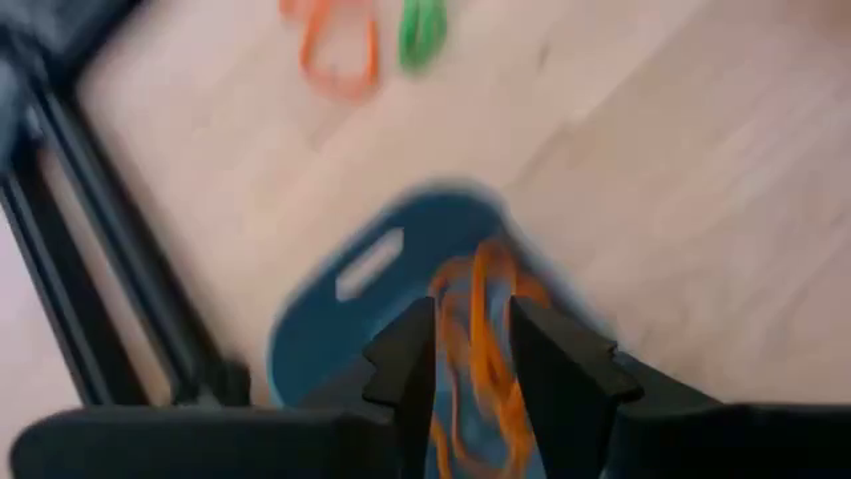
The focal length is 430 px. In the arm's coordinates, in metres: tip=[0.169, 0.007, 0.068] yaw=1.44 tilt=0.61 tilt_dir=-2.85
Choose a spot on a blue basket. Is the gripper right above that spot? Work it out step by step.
Blue basket: pixel (447, 218)
Spot straight below the gripper: (506, 323)
Offset right in the picture ≈ -0.016 m
Offset up in the picture ≈ 0.038 m
Picture right, in the arm's axes = (cos(yaw), sin(yaw)) = (cos(1.44), sin(1.44)) = (0.130, 0.991)
Picture up, in the arm's axes = (-sin(yaw), cos(yaw)) = (-0.991, 0.130)
Move = offset right × picture right + offset up × picture up = -0.016 × (0.130, 0.991) + 0.038 × (-0.991, 0.130) = (-0.040, -0.011) m
Target = tip + move = (0.169, 0.007) + (-0.040, -0.011) = (0.129, -0.004) m
Distance to move = √((-0.040)² + (-0.011)²) = 0.041 m
Lined up (within 0.02 m)? 0.041 ≥ 0.02, so no
